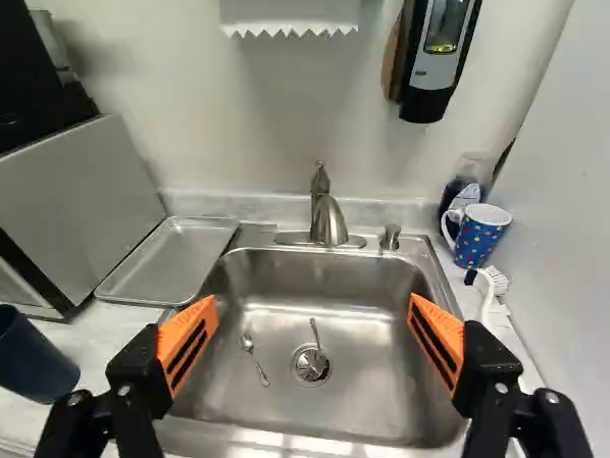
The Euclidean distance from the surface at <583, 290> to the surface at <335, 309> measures 0.499 meters.
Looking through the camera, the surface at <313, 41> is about 0.492 meters away.
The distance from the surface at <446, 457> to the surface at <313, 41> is 0.720 meters.
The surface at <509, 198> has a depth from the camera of 0.489 meters.
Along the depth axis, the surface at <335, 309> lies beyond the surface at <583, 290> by 0.367 meters.
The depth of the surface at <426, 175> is 0.615 meters.
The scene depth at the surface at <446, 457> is 0.284 meters.
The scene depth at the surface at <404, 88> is 0.449 meters.
